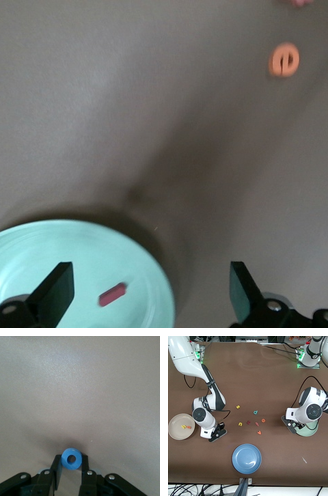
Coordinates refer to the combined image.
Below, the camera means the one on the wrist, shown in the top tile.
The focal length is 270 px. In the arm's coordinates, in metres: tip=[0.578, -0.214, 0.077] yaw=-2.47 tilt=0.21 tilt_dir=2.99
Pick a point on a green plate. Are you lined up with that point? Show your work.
Green plate: pixel (11, 259)
Spot straight below the gripper: (145, 213)
Gap right in the image ≈ -0.117 m
Gap up in the image ≈ -0.030 m
Image right, in the arm's axes = (cos(yaw), sin(yaw)) = (cos(-2.47), sin(-2.47)) = (-0.783, -0.622)
Image up, in the arm's axes = (-sin(yaw), cos(yaw)) = (0.622, -0.783)
Move = gap right × image right + gap up × image up = -0.117 × (-0.783, -0.622) + (-0.030) × (0.622, -0.783) = (0.073, 0.096) m
Goal = tip + move = (0.578, -0.214) + (0.073, 0.096) = (0.651, -0.118) m
Distance to move = √(0.073² + 0.096²) = 0.121 m
Lined up (within 0.02 m)? 0.121 ≥ 0.02, so no
